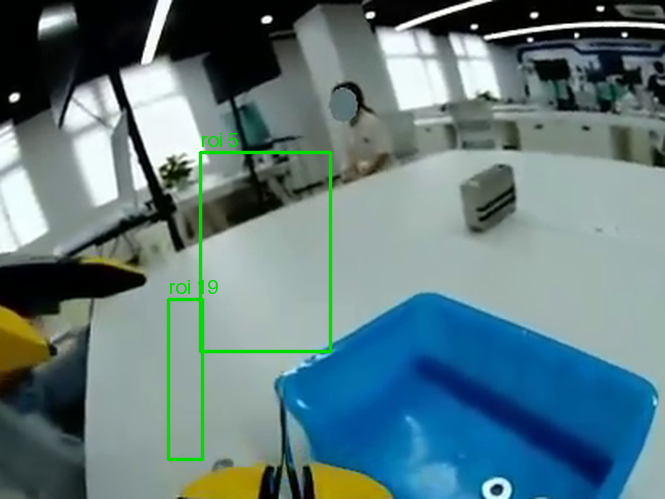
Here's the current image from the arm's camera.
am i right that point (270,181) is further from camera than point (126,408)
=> Yep
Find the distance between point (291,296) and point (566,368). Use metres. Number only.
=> 0.300
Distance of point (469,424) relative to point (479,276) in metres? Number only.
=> 0.190
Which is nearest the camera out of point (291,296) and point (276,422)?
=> point (276,422)
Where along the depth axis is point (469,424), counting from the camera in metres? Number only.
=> 0.176
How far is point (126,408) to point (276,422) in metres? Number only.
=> 0.149
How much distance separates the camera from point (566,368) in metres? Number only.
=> 0.143
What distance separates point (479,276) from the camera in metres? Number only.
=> 0.338
